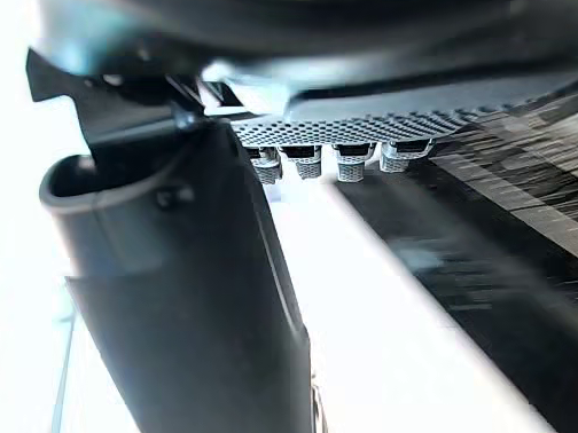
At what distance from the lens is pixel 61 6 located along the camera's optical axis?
4.7cm

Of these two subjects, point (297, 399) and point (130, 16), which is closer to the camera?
point (130, 16)

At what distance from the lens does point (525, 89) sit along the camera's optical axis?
51 mm

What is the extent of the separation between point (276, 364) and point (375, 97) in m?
0.054

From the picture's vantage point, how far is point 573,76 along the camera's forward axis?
0.048 metres

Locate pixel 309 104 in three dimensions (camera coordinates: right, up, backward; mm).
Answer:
(4, 19, -62)

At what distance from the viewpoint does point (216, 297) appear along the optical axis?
0.199 ft

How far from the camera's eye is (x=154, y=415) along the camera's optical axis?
6.7cm

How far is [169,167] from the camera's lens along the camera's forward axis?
5.4 cm

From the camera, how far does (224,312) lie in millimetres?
62

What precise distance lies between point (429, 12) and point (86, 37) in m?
0.044

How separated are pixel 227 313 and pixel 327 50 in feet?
0.148

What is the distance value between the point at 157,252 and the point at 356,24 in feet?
0.142

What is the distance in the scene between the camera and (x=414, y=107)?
61 millimetres

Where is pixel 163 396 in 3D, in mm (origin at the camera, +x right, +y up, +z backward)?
(-24, -35, -66)

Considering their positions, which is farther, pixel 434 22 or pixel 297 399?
pixel 297 399

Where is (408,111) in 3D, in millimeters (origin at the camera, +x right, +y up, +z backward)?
(23, 20, -65)

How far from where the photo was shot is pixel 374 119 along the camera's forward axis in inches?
3.12

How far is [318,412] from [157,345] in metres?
0.056
